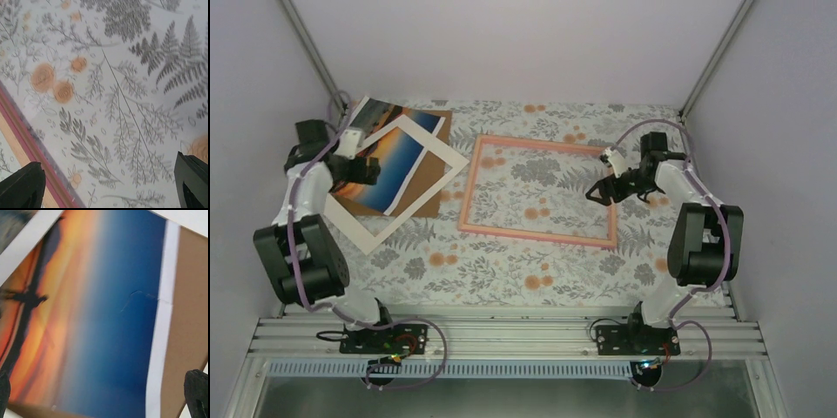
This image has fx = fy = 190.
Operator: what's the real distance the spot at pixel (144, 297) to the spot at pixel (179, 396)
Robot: approx 122mm
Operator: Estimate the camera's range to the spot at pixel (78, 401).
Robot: The camera is 215mm from the spot at pixel (78, 401).
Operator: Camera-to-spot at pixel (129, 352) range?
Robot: About 226mm.
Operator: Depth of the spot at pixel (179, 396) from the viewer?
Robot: 219mm, roughly.
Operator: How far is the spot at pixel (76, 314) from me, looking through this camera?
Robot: Looks like 235mm.
